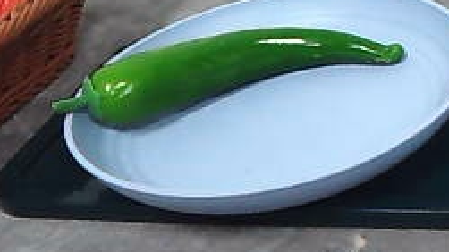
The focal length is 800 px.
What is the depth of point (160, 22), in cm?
53.9
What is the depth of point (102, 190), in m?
0.377
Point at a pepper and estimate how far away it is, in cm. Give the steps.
Location: (228, 67)
Endpoints: (55, 110), (357, 35)
Apparent size = √((357 - 55)² + (110 - 35)²) = 311 px
Real size ≈ 15.6 cm
Depth = focal length · real size / apparent size = 800 · 15.6 / 311 = 40.1 cm
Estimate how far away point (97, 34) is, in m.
0.540
